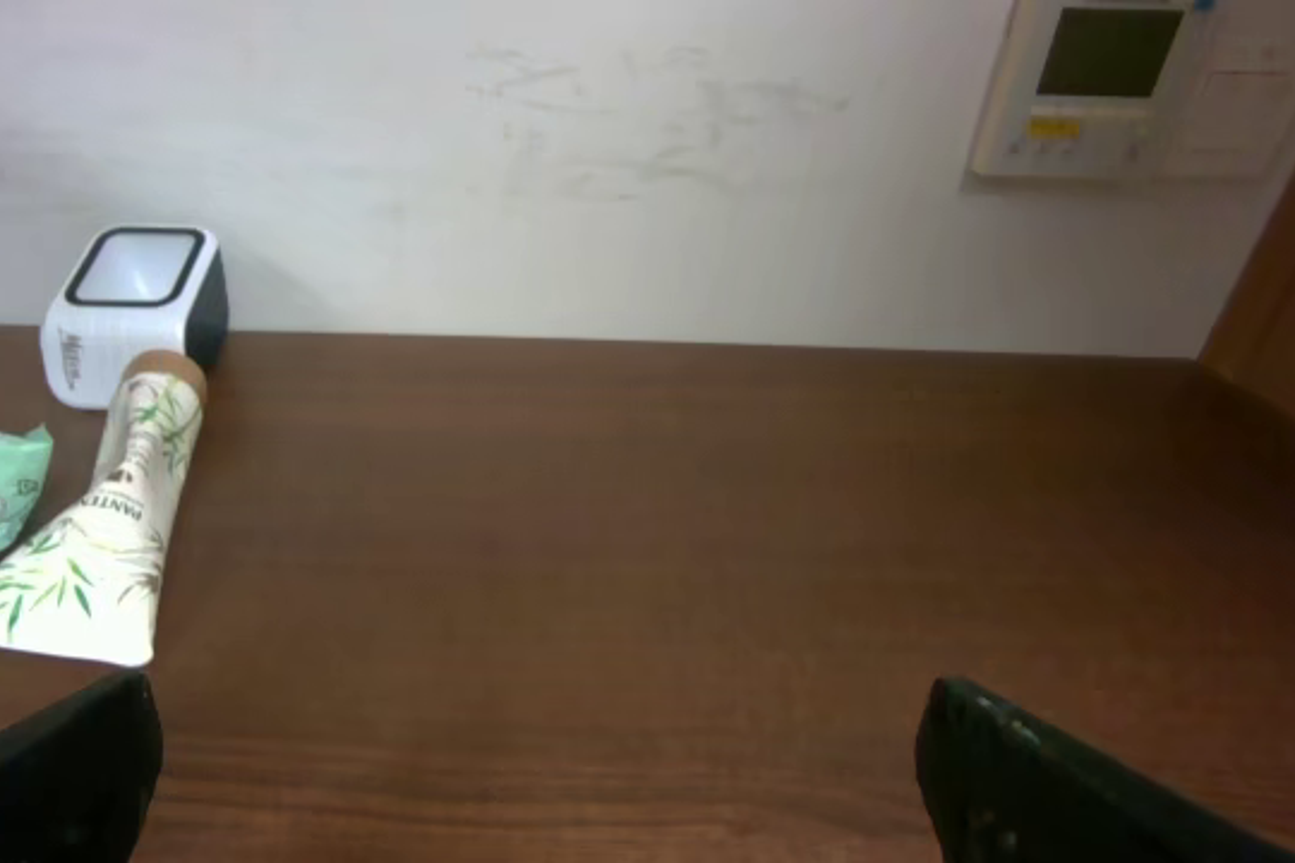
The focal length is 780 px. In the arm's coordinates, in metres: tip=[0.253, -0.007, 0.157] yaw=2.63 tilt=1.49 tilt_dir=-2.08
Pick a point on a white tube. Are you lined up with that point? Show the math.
White tube: pixel (65, 602)
Going straight down, the gripper lands: below the picture
Offset right in the picture ≈ -0.185 m
Offset up in the picture ≈ 0.169 m
Picture right, in the arm's axes = (cos(yaw), sin(yaw)) = (cos(2.63), sin(2.63)) = (-0.872, 0.490)
Picture up, in the arm's axes = (-sin(yaw), cos(yaw)) = (-0.490, -0.872)
Move = offset right * picture right + offset up * picture up = -0.185 * (-0.872, 0.490) + 0.169 * (-0.490, -0.872) = (0.079, -0.238) m
New position = tip + move = (0.253, -0.007) + (0.079, -0.238) = (0.332, -0.245) m
Length of the move = sqrt(0.079^2 + (-0.238)^2) = 0.251 m
Lined up (within 0.02 m)? 0.251 >= 0.02, so no
